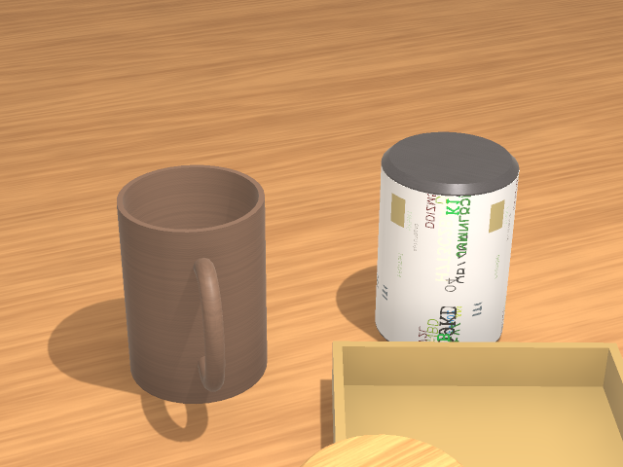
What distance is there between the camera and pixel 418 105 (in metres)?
0.974

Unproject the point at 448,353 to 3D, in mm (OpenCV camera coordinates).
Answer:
(72, 63, 615)

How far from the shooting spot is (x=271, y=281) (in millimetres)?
724

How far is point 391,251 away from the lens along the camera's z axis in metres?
0.632

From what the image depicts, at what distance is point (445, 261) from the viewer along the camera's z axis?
0.616 metres

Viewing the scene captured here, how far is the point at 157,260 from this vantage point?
1.888 feet

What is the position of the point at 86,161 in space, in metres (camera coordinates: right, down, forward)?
(-0.169, -0.054, 0.874)

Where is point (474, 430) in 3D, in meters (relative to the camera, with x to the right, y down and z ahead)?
(0.083, 0.100, 0.592)

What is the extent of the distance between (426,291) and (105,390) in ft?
0.593

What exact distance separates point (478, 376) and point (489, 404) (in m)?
0.018

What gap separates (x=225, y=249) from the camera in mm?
575

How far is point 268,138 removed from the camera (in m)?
0.913

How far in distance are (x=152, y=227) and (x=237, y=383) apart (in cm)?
10.4

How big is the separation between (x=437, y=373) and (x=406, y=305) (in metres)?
0.042

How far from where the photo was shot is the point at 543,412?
60.6 cm

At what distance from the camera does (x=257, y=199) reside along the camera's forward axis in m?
0.609

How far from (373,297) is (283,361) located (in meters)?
0.086

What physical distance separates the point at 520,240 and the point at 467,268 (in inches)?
6.43
